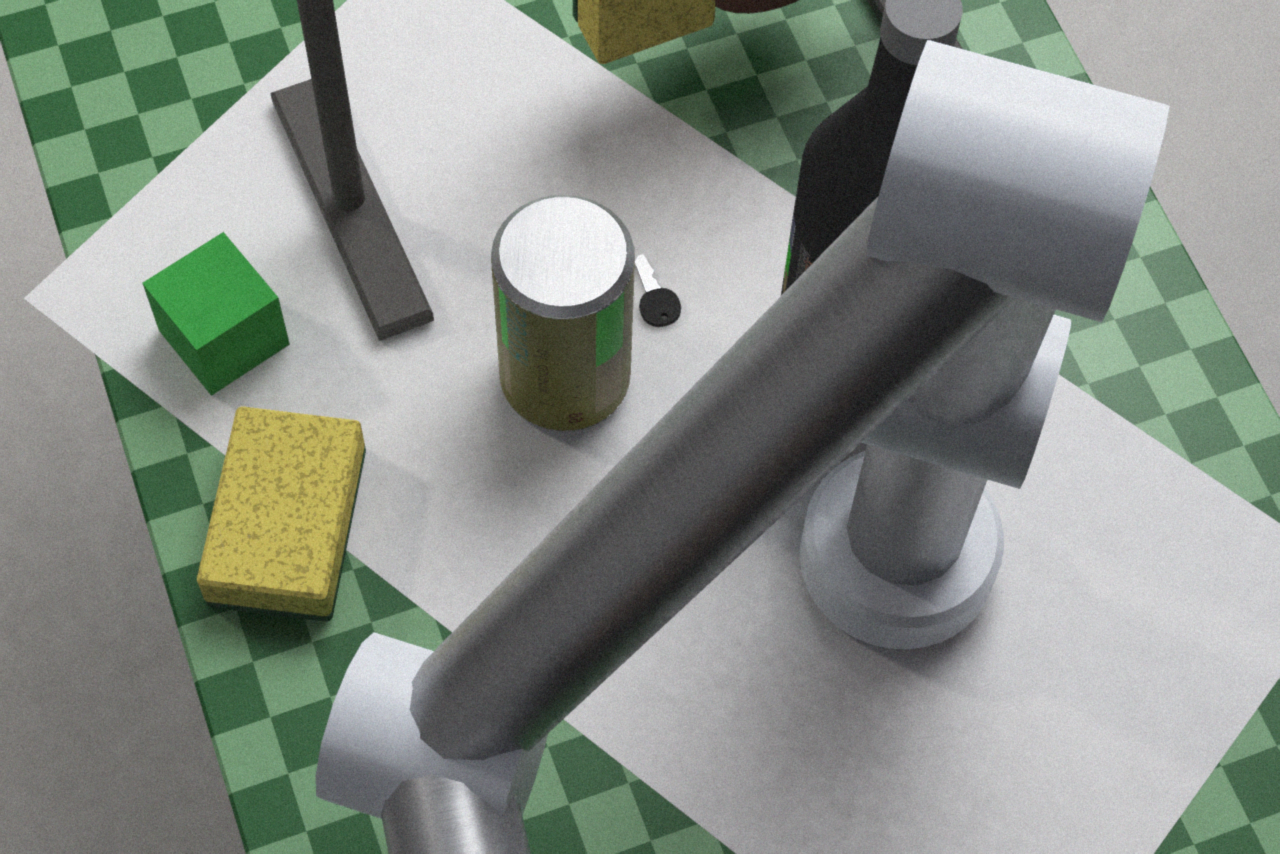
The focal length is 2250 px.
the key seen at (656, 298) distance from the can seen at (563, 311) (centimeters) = 15
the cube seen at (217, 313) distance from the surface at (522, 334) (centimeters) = 16
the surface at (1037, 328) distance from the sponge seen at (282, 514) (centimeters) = 42
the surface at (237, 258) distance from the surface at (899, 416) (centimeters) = 38
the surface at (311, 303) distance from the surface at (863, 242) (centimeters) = 48
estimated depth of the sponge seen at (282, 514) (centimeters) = 106
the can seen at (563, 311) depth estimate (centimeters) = 101
